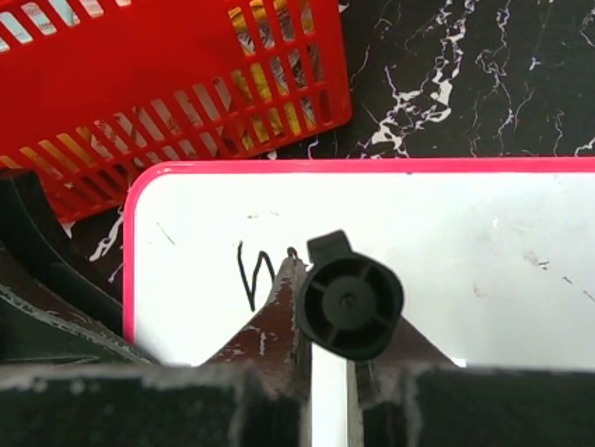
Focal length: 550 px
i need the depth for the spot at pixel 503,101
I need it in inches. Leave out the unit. 17.9
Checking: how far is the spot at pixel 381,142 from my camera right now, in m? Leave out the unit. 0.468
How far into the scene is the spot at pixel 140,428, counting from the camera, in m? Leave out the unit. 0.035
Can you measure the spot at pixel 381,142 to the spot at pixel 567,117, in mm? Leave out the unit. 154
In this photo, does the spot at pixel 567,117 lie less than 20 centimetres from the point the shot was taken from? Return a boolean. false
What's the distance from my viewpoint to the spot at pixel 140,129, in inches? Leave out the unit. 16.9
